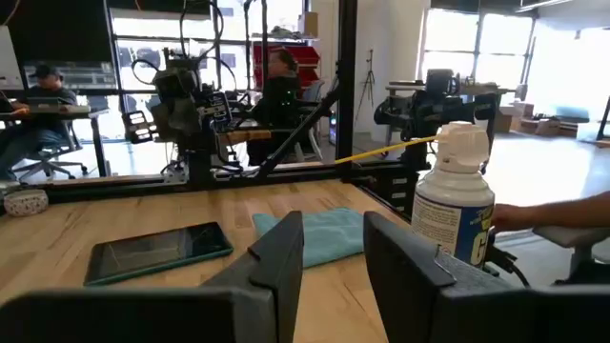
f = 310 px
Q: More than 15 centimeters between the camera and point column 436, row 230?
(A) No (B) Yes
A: (B)
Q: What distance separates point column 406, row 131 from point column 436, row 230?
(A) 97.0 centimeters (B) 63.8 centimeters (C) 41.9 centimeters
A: (B)
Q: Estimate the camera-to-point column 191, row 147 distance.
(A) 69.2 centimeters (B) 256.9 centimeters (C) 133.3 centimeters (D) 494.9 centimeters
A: (A)
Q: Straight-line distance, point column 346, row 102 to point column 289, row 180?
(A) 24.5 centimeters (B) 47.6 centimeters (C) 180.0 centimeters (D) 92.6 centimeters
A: (A)
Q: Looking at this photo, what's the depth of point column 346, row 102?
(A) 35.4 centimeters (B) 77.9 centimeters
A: (B)
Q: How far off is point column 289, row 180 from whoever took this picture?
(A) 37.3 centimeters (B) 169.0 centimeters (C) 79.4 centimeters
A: (C)
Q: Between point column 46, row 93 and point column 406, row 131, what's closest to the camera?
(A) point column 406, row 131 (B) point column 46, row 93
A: (A)
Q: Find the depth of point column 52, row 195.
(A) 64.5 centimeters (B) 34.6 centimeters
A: (A)
